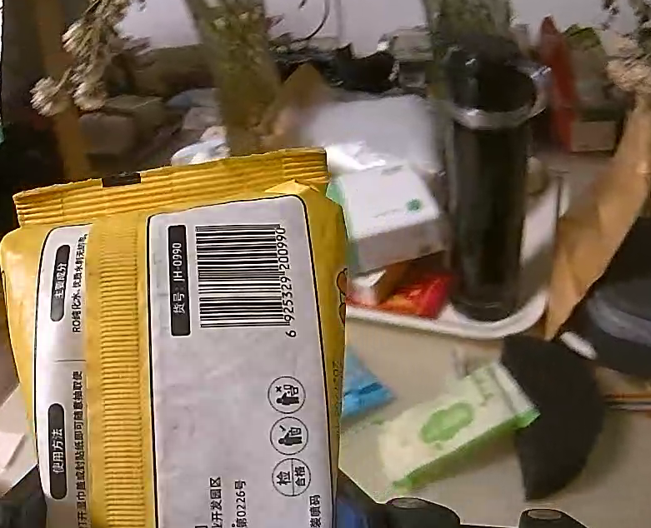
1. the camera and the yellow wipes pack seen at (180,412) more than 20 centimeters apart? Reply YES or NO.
NO
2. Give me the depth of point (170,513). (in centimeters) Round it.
Measured from the camera, point (170,513) is 10 centimeters away.
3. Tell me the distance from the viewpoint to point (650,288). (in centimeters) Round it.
The z-distance from the camera to point (650,288) is 44 centimeters.
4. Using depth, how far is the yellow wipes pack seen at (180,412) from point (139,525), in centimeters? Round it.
The Euclidean distance from the yellow wipes pack seen at (180,412) to point (139,525) measures 2 centimeters.
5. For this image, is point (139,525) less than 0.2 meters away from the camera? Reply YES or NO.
YES
